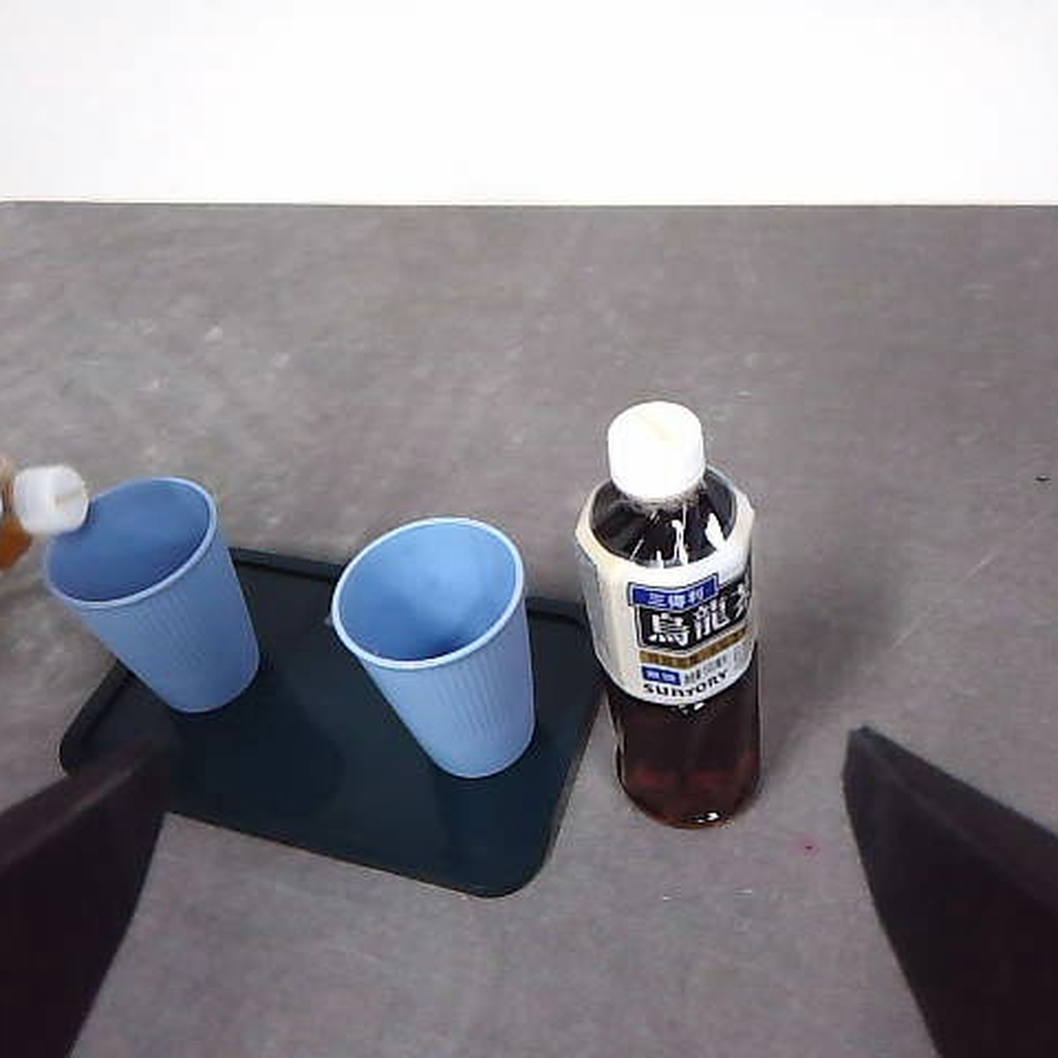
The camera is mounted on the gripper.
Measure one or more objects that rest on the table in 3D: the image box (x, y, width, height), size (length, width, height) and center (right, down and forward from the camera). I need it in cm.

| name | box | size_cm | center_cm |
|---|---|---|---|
| dark bottle | [577, 401, 183, 426] | [5.8, 4.5, 20.6] | [5.6, 4.9, 38.2] |

